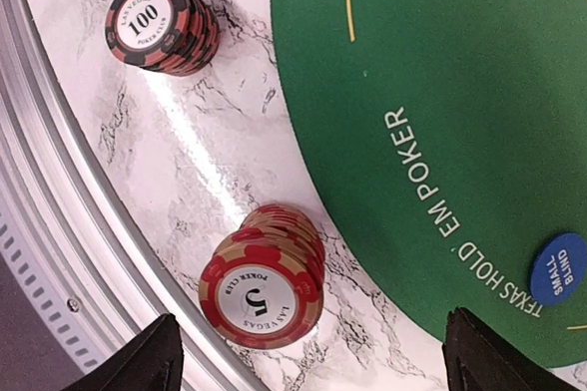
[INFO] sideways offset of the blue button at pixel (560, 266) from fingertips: Right 15 cm.
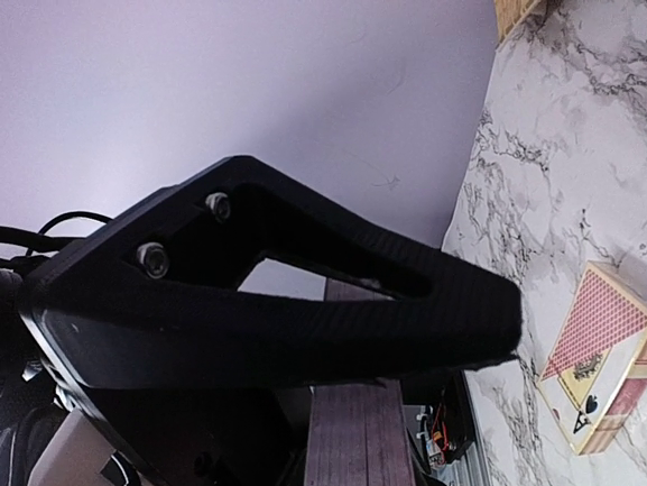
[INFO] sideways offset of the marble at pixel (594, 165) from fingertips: Right 16 cm.
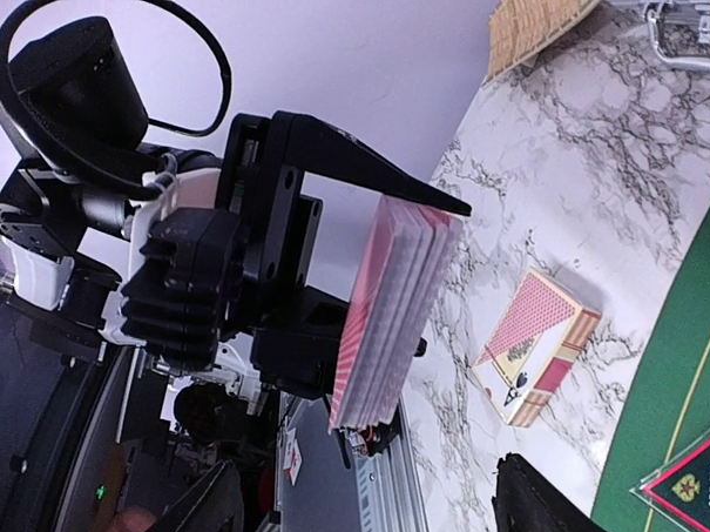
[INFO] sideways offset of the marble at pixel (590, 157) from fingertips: Right 17 cm.
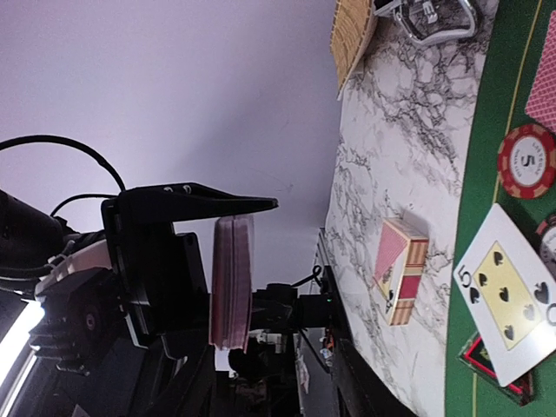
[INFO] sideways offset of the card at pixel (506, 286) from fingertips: Right 13 cm.
